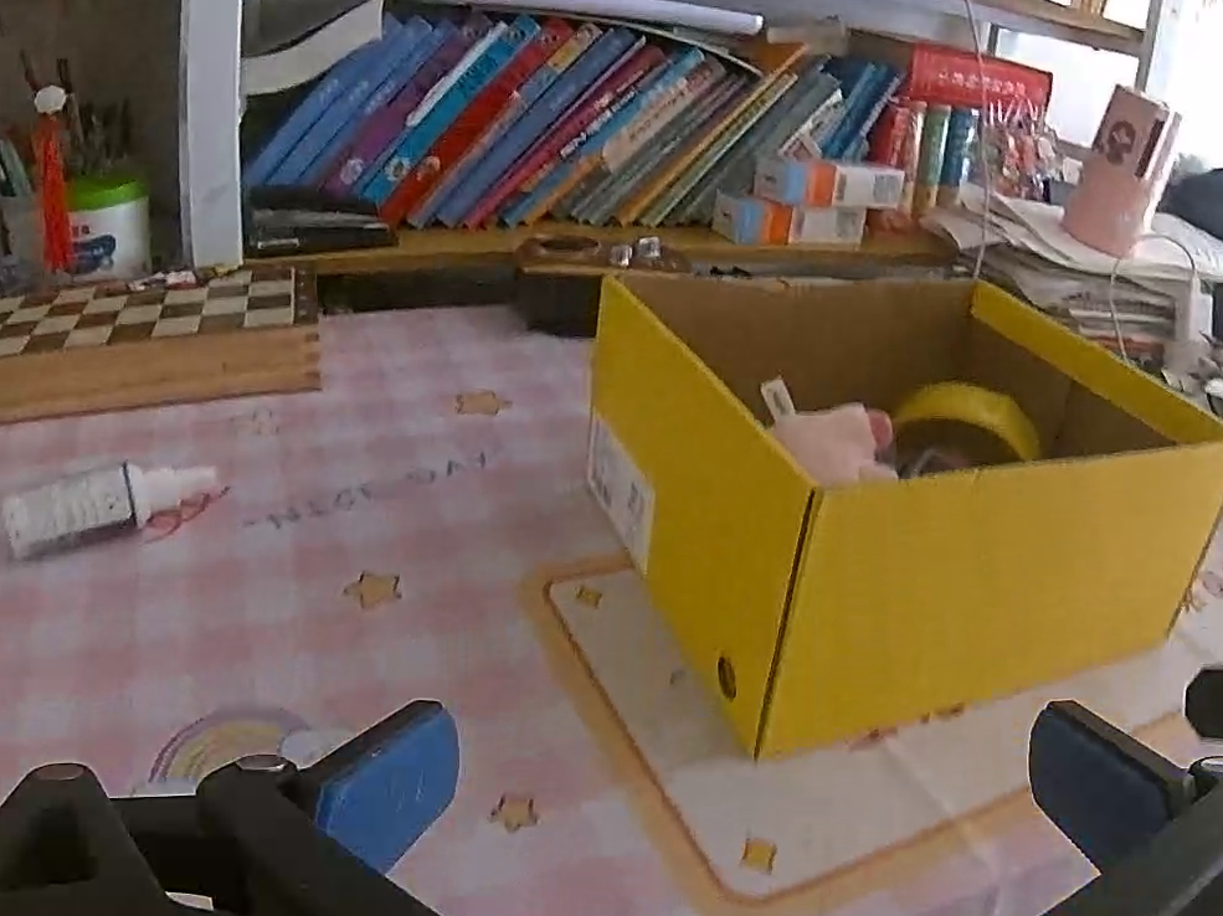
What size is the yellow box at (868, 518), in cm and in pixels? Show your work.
Actual size ≈ 28.6 cm
Endpoints: (608, 513), (1213, 526)
Size in pixels = √((1213 − 608)² + (526 − 513)²) = 605 px
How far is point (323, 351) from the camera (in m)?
0.599
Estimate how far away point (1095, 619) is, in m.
0.388
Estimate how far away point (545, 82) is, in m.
0.735
